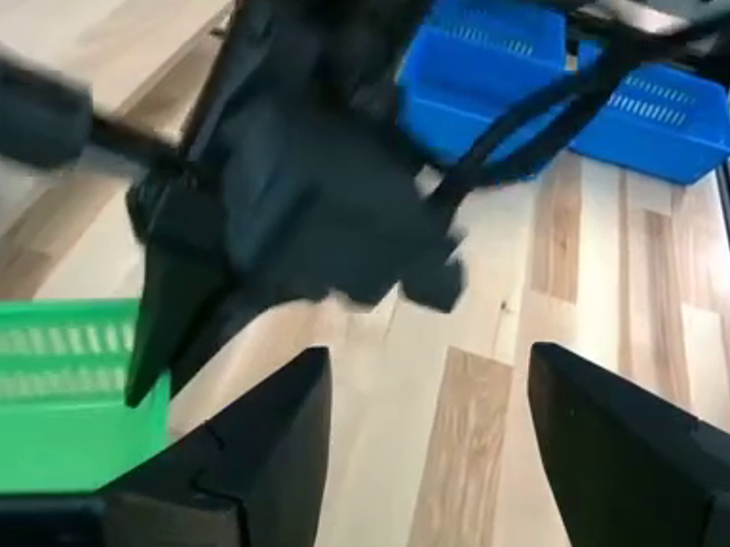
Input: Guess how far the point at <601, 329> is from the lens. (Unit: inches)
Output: 18.2
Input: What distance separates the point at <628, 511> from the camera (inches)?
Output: 2.9
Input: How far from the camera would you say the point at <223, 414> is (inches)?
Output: 3.0
